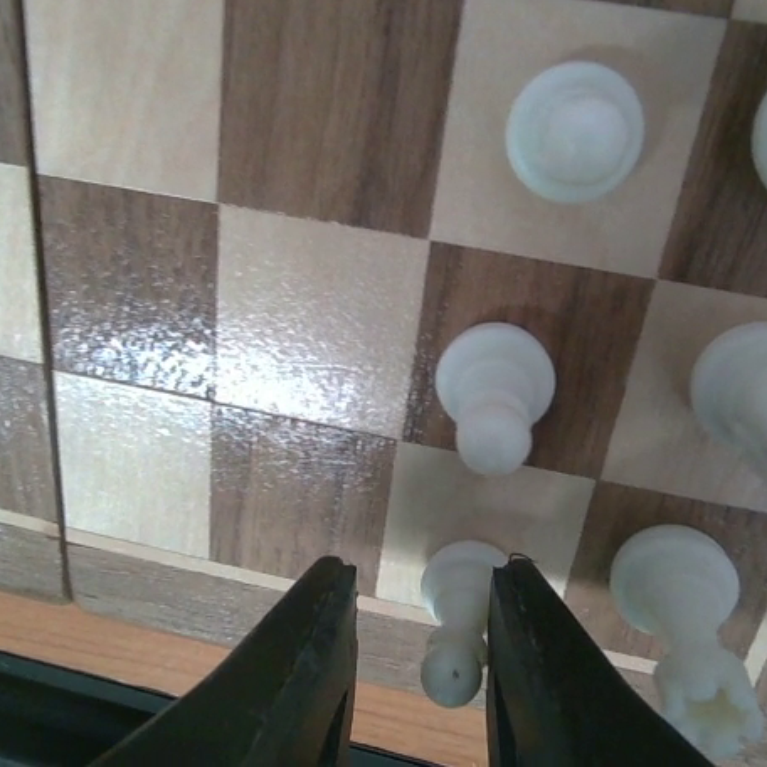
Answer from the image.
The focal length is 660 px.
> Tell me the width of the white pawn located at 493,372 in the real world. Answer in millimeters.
15 millimeters
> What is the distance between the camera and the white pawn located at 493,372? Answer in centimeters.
8.4 centimeters
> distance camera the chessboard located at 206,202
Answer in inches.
3.6 inches
